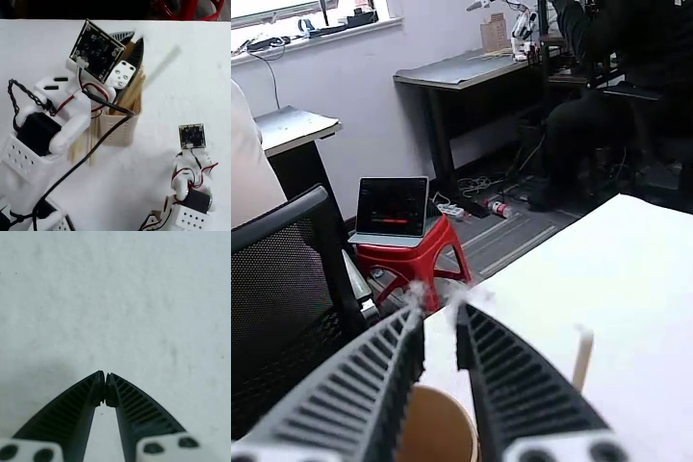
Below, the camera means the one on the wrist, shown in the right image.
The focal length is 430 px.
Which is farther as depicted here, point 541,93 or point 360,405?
point 541,93

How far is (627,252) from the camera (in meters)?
0.618

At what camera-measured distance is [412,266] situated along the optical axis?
1268mm

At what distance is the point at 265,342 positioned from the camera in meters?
0.646

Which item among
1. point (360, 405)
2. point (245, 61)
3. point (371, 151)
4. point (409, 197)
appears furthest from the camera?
point (371, 151)

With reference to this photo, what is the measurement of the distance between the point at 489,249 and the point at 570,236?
4.577 feet

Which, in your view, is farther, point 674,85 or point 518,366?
point 674,85

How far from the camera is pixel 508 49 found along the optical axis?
2345 mm

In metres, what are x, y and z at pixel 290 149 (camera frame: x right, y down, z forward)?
(-0.666, -0.317, 1.682)

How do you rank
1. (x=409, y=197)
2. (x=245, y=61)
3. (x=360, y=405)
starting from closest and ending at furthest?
(x=360, y=405), (x=409, y=197), (x=245, y=61)

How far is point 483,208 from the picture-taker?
238.2 cm

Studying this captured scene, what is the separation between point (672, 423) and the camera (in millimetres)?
399

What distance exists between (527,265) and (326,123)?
1225 millimetres

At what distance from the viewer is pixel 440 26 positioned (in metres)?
2.337

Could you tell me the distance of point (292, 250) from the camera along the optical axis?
23.05 inches

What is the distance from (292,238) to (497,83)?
6.957 ft

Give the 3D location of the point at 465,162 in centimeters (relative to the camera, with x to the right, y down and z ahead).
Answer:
(2.0, -41.3, 260.5)

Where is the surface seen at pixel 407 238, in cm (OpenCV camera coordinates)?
(-16.7, 2.2, 133.0)

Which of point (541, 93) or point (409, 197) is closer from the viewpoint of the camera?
point (409, 197)

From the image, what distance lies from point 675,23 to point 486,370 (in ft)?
5.378

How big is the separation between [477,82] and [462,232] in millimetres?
740

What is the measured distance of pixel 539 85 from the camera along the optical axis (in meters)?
2.473

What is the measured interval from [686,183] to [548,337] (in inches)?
67.28
